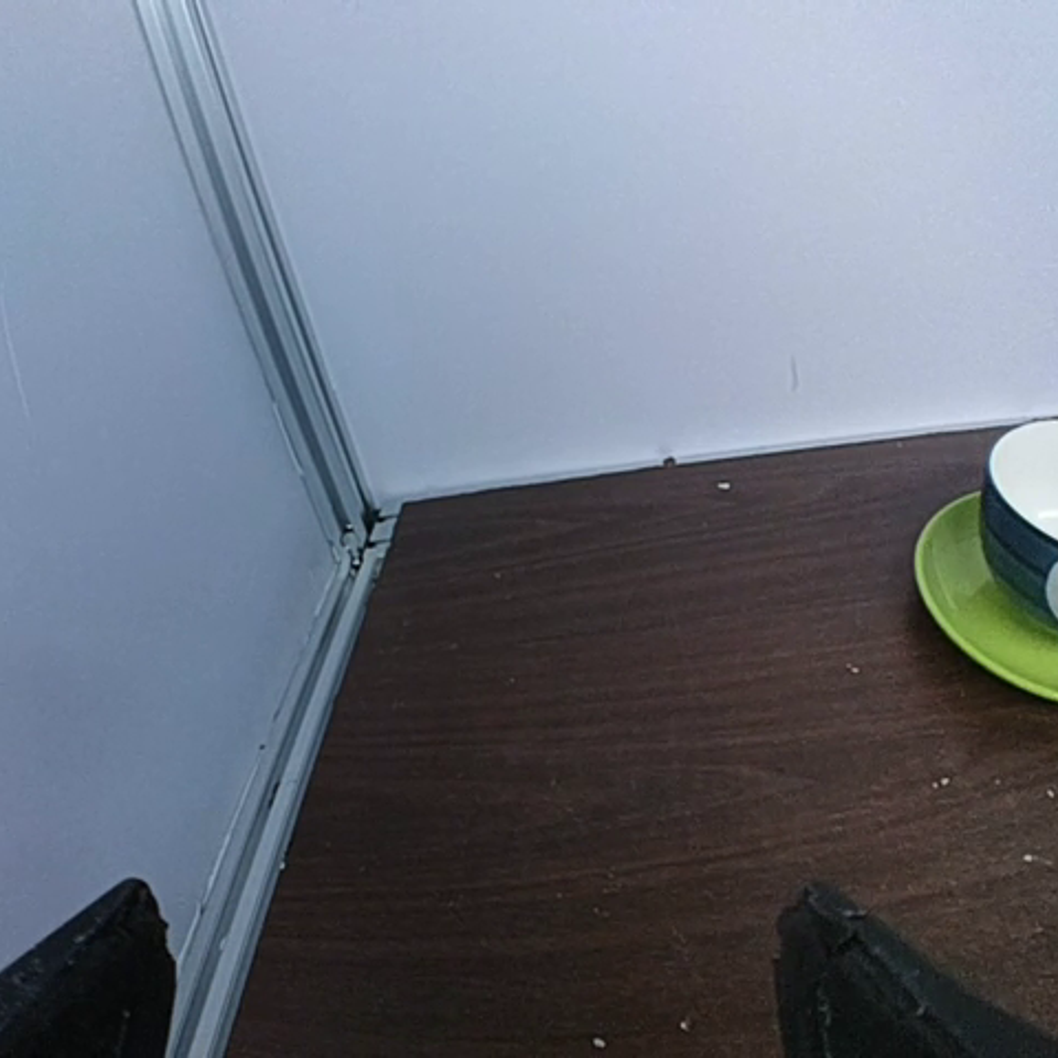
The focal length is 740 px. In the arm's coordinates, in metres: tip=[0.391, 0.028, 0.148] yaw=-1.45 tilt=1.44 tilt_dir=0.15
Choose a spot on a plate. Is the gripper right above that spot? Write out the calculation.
Plate: pixel (1052, 666)
Where the gripper would land: below the image
Error right in the image ≈ 0.213 m
Error up in the image ≈ 0.125 m
Image right, in the arm's axes = (cos(yaw), sin(yaw)) = (cos(-1.45), sin(-1.45)) = (0.121, -0.993)
Image up, in the arm's axes = (-sin(yaw), cos(yaw)) = (0.993, 0.121)
Move = error right · image right + error up · image up = 0.213 · (0.121, -0.993) + 0.125 · (0.993, 0.121) = (0.150, -0.196) m
Target = tip + move = (0.391, 0.028) + (0.150, -0.196) = (0.541, -0.168) m
Distance to move = √(0.150² + (-0.196)²) = 0.247 m
Lined up (within 0.02 m)? 0.247 ≥ 0.02, so no
